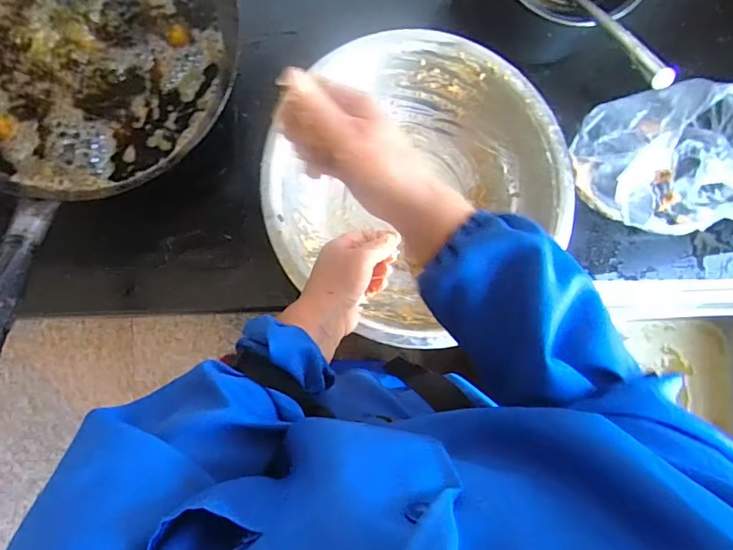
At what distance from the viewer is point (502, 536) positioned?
0.227 metres

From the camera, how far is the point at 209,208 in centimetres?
66.4

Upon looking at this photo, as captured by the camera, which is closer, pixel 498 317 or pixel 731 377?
pixel 498 317

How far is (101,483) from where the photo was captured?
0.285m

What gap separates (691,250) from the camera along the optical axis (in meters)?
0.741

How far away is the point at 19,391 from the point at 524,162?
1364 millimetres

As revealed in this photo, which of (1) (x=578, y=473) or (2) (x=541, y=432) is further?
(2) (x=541, y=432)

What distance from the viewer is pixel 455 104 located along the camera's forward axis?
688 mm

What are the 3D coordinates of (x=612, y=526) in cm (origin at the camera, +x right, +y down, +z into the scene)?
(11.3, 11.6, 22.5)

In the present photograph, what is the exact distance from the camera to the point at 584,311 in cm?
35.4

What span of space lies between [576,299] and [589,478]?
136 mm

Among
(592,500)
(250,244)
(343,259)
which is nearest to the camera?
(592,500)

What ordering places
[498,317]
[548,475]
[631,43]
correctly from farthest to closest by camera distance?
1. [631,43]
2. [498,317]
3. [548,475]

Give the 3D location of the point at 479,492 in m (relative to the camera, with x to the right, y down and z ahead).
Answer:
(0.058, 0.112, 0.252)

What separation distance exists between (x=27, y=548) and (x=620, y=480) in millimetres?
307

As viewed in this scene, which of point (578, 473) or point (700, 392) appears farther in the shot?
point (700, 392)

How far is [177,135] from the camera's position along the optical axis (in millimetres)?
549

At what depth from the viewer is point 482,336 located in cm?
37.2

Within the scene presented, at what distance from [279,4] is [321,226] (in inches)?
13.40

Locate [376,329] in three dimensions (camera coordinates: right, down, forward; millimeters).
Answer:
(11, 65, 574)

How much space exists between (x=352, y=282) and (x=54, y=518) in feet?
0.904

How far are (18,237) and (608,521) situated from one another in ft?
1.707

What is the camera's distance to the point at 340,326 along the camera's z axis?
452 mm
